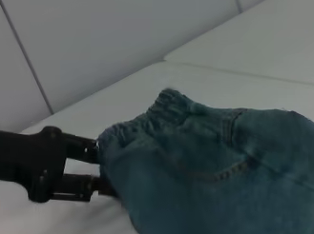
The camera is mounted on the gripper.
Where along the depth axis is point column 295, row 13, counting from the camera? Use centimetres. 92.3
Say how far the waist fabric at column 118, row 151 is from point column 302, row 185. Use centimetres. 17.8
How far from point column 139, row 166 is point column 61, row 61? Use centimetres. 41.1
